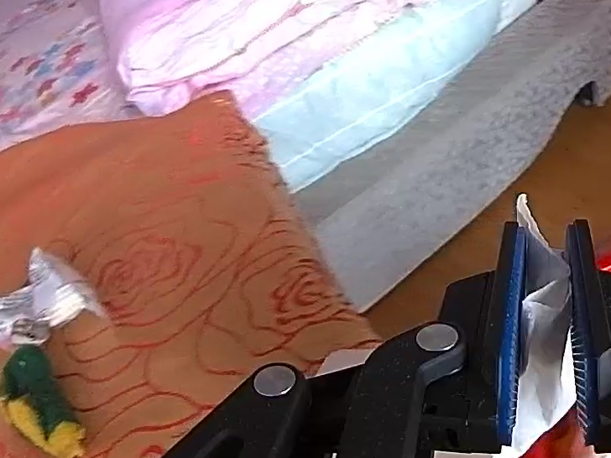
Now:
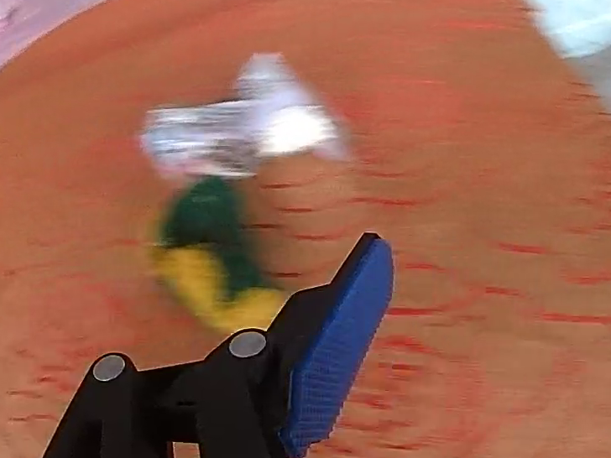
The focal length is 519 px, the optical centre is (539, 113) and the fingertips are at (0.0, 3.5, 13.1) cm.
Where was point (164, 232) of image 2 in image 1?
[2, 391]
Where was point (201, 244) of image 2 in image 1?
[21, 397]
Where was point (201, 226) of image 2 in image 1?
[22, 383]
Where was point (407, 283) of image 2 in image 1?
[155, 407]
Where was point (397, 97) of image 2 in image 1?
[145, 257]
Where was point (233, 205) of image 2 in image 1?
[47, 362]
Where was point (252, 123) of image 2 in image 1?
[38, 304]
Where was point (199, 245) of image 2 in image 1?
[21, 398]
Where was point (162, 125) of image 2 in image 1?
out of view
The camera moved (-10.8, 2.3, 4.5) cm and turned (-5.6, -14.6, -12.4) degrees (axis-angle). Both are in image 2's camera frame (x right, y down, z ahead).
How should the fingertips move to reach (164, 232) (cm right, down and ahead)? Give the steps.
In image 1: (2, 391)
Lens distortion: too large to triangulate
Estimated depth: about 14.5 cm
Right of the camera: about -13.3 cm
Down from the camera: about 4.2 cm
From the fingertips = (right, down, depth) - fingertips = (-13.3, 4.2, 14.5) - (0.0, 3.5, 13.1) = (-13.3, 0.7, 1.4) cm
Between the fingers? no
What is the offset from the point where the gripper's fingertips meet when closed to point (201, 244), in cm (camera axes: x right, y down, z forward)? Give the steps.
In image 1: (21, 397)
Lens distortion: too large to triangulate
Estimated depth: about 14.4 cm
Right of the camera: about -11.4 cm
Down from the camera: about 4.4 cm
From the fingertips = (right, down, depth) - fingertips = (-11.4, 4.4, 14.4) - (0.0, 3.5, 13.1) = (-11.4, 0.9, 1.3) cm
Between the fingers? no
